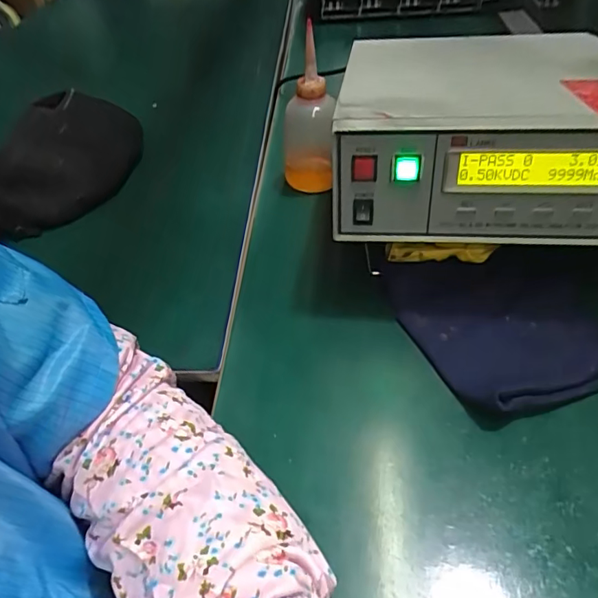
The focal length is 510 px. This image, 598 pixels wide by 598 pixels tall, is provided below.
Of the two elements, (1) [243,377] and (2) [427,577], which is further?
(1) [243,377]

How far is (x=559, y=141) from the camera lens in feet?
1.123

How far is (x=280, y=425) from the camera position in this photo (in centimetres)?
36.4

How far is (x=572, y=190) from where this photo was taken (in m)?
0.362

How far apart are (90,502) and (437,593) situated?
0.200 metres

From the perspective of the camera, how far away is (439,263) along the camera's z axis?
460 mm

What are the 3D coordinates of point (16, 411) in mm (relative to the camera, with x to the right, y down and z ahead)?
(-143, 57, 260)

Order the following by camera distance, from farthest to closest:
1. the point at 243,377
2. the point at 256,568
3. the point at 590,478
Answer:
the point at 243,377, the point at 590,478, the point at 256,568

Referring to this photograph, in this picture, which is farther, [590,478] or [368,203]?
[368,203]

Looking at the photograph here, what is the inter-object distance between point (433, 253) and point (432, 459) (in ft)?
0.614

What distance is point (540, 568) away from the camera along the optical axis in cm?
28.9

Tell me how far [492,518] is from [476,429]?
0.062 meters

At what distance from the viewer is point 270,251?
662mm

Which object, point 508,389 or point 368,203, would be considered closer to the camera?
point 508,389

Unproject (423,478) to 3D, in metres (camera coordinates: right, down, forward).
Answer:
(0.081, 0.116, 0.331)

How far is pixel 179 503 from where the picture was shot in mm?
261

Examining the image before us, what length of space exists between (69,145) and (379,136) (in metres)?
0.429

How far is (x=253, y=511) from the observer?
263 mm

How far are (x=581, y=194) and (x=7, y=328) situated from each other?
37.4 cm

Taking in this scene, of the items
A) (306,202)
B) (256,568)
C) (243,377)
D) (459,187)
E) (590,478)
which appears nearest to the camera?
(256,568)

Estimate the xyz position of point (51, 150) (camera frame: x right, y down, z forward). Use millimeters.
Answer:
(-284, -171, 590)

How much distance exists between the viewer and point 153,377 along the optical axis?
325mm

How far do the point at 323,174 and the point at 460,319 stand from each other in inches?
9.69
